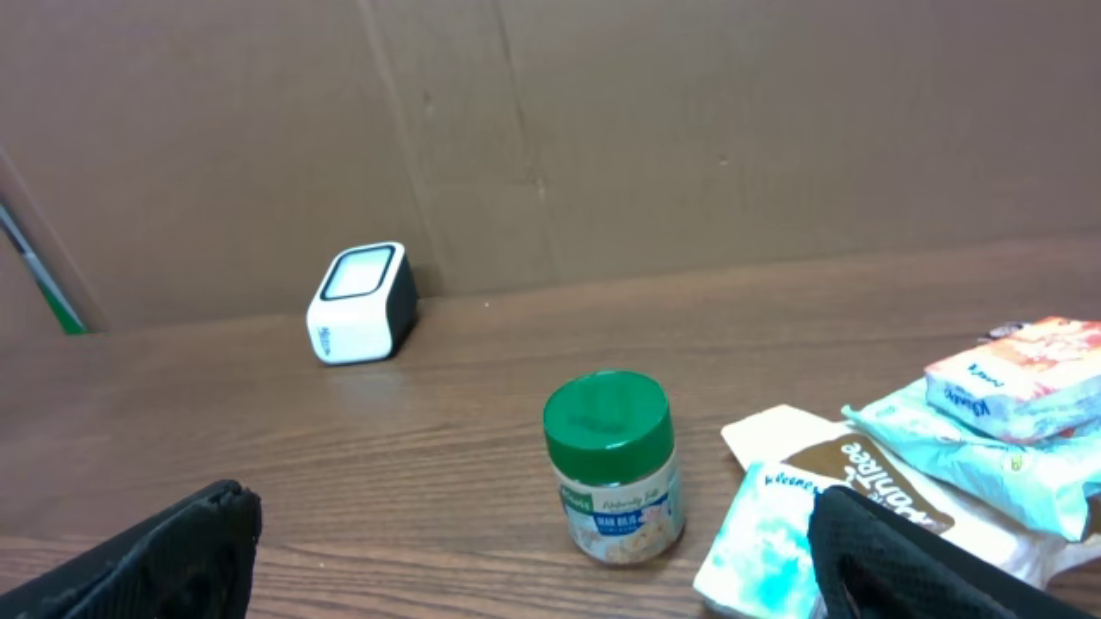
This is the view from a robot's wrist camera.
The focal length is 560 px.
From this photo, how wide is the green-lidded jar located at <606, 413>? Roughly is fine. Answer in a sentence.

I'd estimate 6 cm.

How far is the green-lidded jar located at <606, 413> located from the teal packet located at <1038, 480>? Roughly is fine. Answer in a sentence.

I'd say 17 cm.

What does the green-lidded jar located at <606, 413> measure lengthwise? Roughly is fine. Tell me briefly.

Looks like 10 cm.

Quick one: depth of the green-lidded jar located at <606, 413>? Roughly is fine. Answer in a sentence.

It's about 28 cm away.

